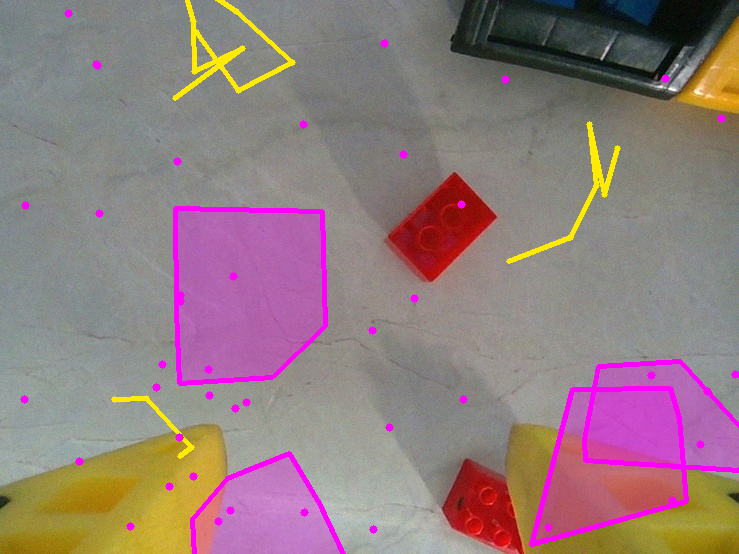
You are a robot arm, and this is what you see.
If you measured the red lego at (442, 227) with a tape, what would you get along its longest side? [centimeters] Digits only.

4.9

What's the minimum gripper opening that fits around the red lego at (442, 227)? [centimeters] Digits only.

3.2

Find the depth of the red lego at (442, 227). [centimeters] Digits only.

22.6

